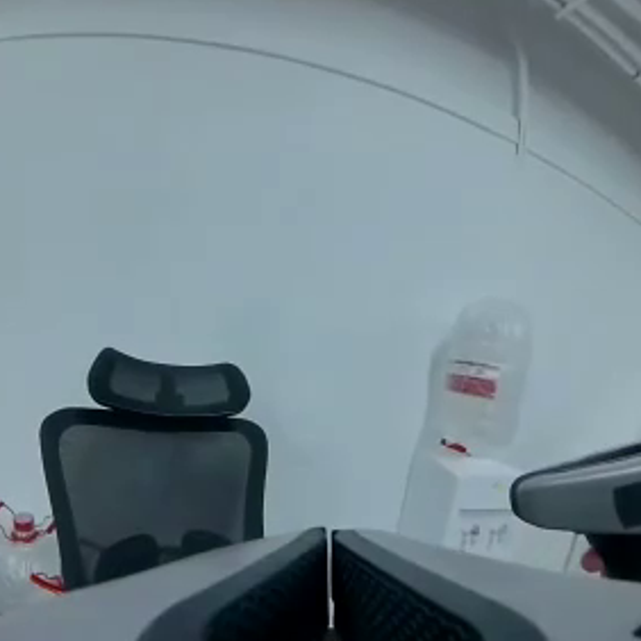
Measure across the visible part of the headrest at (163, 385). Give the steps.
Actual span ≈ 34.7 cm
Edge pixels: (89, 376), (249, 397)
Span in pixels = sqrt((249 - 89)^2 + (397 - 376)^2) = 161 px
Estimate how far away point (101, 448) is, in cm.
66.3
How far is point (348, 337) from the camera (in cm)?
108.1
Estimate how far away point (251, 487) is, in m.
0.82
